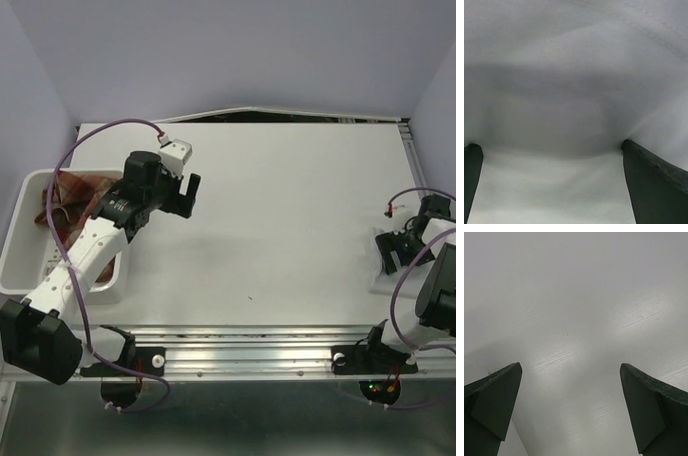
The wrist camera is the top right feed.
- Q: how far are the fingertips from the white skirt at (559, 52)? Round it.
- about 6 cm
